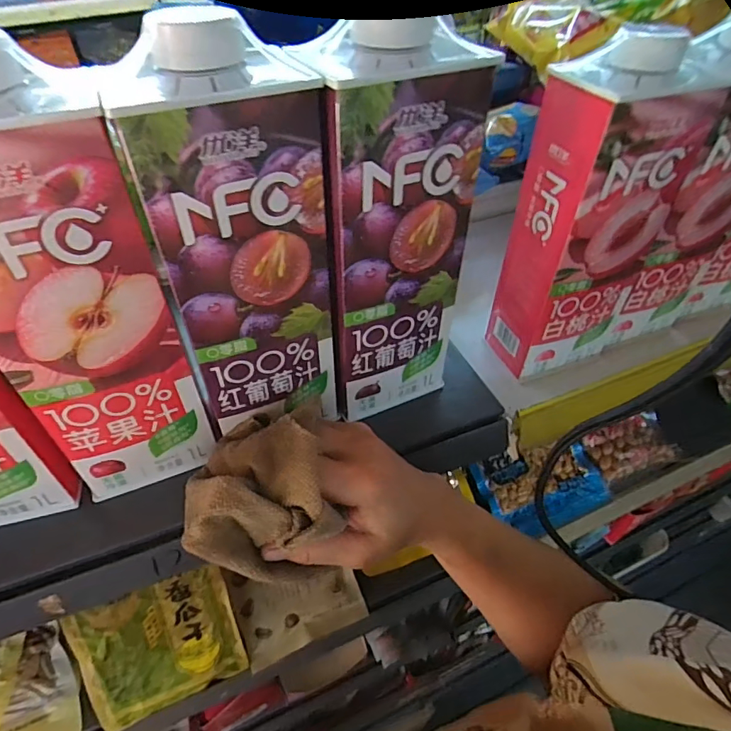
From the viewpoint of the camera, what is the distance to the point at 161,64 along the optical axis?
203 millimetres

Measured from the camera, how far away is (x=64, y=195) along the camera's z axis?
201 millimetres

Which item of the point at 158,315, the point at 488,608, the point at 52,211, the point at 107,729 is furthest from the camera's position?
the point at 107,729

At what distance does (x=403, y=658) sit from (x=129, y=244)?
0.60 m

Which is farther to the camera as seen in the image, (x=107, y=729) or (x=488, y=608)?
(x=107, y=729)

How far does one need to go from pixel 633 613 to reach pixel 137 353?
1.156 ft

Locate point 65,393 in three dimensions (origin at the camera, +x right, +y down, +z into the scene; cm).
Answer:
(-16.6, 1.6, 26.3)

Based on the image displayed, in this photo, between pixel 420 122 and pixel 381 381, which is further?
pixel 381 381

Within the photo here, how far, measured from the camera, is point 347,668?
2.209 feet

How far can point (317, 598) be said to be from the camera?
51.7 centimetres

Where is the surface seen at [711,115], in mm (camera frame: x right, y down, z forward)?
(217, -157, 307)

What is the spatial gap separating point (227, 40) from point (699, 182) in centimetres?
33.3

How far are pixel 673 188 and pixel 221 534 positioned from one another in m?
0.37

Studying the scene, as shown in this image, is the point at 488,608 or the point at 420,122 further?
the point at 488,608

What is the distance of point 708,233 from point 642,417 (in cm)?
37.1

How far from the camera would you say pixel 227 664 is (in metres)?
0.47

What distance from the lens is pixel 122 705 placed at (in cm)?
43.1

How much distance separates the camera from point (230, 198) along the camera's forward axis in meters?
0.23

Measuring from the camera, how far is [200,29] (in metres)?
0.20

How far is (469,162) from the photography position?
26.6 centimetres

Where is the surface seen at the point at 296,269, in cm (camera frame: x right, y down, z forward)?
(-3.9, -5.4, 27.1)

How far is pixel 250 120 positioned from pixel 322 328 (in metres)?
0.13

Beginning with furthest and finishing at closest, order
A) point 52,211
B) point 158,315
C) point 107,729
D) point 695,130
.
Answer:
point 107,729 > point 695,130 > point 158,315 > point 52,211
